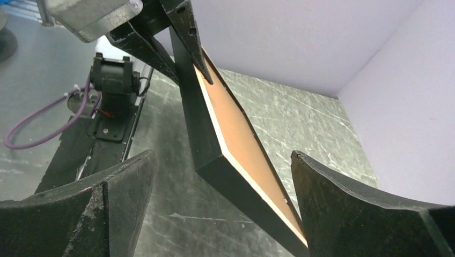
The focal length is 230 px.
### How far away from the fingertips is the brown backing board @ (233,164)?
1.2 centimetres

